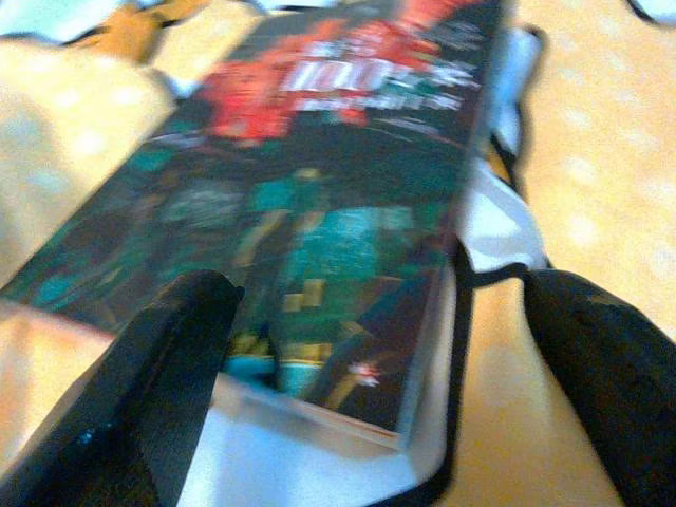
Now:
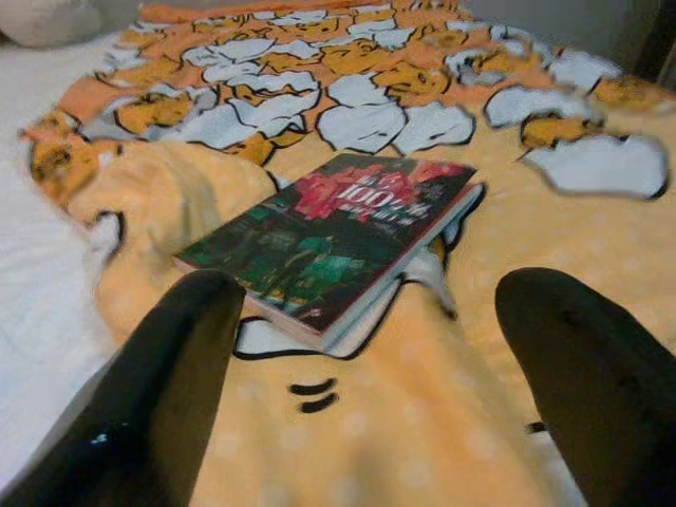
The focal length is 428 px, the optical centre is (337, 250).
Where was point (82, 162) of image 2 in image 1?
out of view
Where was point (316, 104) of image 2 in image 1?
out of view
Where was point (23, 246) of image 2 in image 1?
out of view
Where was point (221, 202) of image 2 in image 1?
[70, 148]
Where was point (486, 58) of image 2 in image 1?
out of view
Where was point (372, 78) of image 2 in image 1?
out of view
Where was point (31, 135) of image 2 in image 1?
out of view
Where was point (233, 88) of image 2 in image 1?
out of view
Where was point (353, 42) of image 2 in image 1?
out of view
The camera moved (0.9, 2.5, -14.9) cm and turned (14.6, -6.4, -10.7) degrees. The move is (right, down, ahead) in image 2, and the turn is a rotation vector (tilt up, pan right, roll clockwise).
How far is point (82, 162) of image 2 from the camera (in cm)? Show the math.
In image 1: out of view, so can't triangulate
Depth ≈ 41.8 cm
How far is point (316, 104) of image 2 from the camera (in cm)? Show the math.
In image 1: out of view, so can't triangulate
Depth ≈ 54.8 cm
